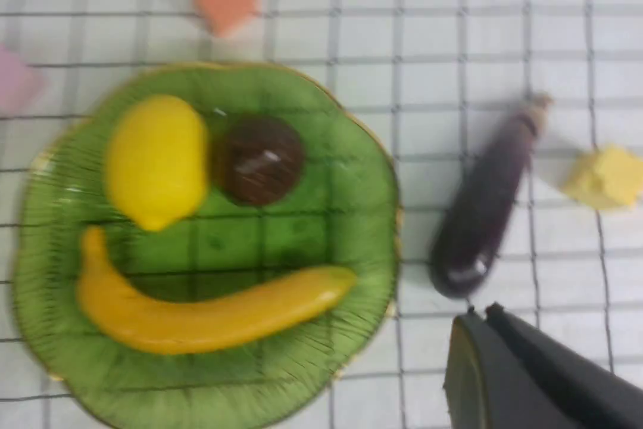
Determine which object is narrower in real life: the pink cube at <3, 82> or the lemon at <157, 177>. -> the pink cube
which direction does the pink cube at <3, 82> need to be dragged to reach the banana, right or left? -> right
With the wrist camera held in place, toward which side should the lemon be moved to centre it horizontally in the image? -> right
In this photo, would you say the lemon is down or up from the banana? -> up
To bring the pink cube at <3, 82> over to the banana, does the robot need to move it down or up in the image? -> down
